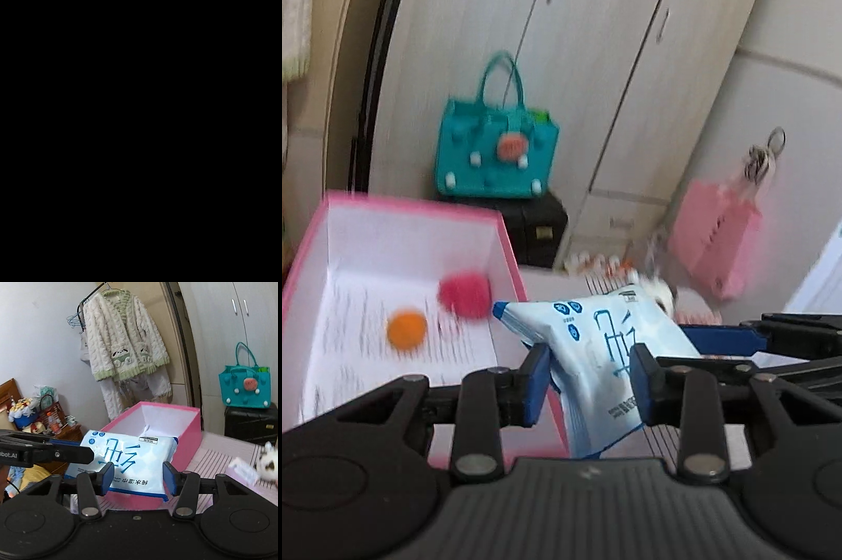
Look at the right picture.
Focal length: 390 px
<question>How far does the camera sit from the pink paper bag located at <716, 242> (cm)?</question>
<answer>around 107.7 centimeters</answer>
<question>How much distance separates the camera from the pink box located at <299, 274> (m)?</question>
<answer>around 0.275 meters</answer>
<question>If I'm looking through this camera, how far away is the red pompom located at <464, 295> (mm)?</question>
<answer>around 430 millimeters</answer>
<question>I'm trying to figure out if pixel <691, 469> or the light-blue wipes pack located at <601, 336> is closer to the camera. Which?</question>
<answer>pixel <691, 469></answer>
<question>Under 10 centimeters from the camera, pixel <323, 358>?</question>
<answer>no</answer>
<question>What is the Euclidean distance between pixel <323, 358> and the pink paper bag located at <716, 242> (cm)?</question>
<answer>around 103.5 centimeters</answer>
